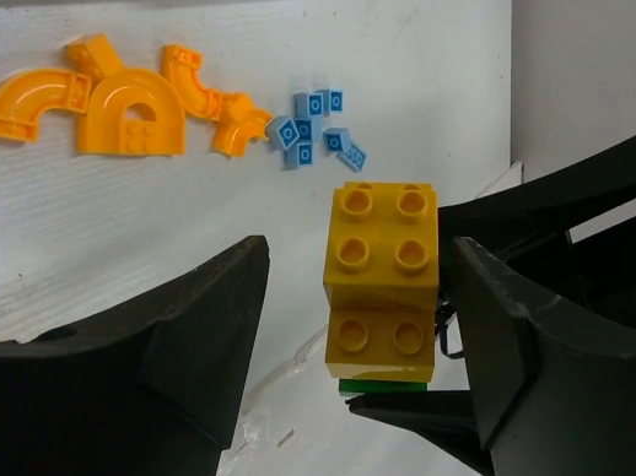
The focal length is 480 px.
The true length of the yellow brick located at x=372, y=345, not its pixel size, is 3.2 cm.
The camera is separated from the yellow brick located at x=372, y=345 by 14.2 cm.
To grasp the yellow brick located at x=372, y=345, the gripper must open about 2.2 cm.
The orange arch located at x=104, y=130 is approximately 4.4 cm in width.
